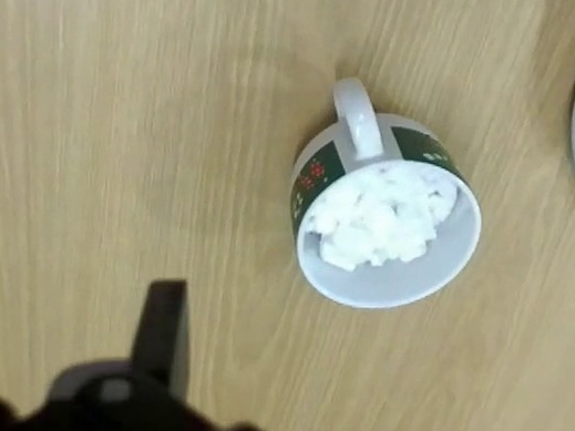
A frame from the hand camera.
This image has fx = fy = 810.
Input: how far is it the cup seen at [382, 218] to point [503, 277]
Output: I'd say 17.4 centimetres.
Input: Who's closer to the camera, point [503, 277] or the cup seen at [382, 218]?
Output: The cup seen at [382, 218] is closest.
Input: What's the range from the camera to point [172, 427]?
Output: Its depth is about 10.4 centimetres.
